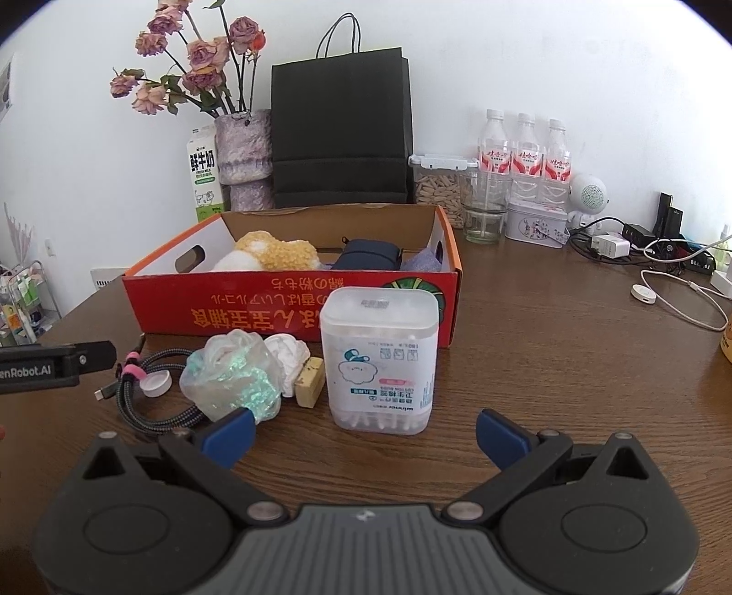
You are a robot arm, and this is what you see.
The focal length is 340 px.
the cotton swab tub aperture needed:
6.1 centimetres
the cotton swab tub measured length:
8.9 centimetres
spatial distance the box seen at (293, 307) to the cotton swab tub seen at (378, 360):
12.3 centimetres
